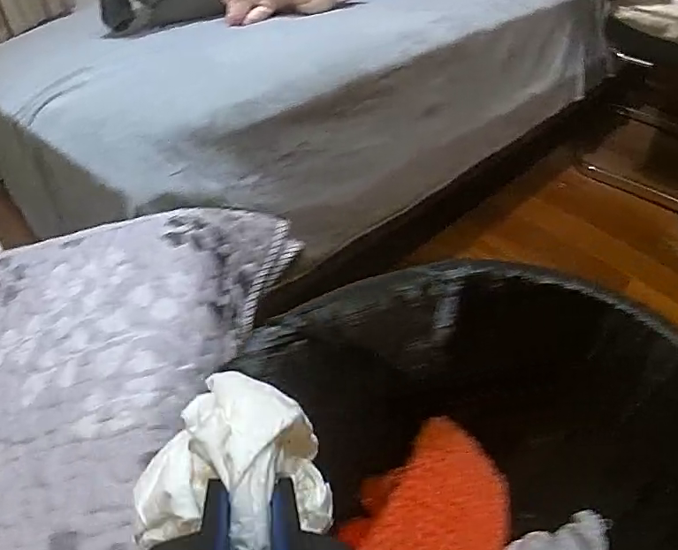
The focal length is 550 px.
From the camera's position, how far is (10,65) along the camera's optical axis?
1411 millimetres

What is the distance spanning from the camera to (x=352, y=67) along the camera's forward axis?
0.870 metres

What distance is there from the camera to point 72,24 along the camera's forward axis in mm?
1692

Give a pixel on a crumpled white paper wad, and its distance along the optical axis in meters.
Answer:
(238,456), 0.110 meters

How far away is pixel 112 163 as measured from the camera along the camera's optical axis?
719mm

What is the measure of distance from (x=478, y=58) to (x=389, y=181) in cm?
35.9

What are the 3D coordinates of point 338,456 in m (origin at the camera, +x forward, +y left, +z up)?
(0.322, -0.001, -0.111)

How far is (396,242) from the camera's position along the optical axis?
3.616ft

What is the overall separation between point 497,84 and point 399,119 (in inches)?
12.91

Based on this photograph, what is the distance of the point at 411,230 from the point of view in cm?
113.1

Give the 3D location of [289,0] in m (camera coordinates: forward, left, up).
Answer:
(1.127, 0.087, 0.632)

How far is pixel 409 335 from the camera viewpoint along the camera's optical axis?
33.2 centimetres

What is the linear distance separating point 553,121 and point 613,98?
1.500 feet

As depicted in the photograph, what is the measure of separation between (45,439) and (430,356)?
0.844ft

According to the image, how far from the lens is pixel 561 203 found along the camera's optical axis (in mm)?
1281

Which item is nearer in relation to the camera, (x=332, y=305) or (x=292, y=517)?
(x=292, y=517)

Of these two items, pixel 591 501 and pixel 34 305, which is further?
pixel 34 305
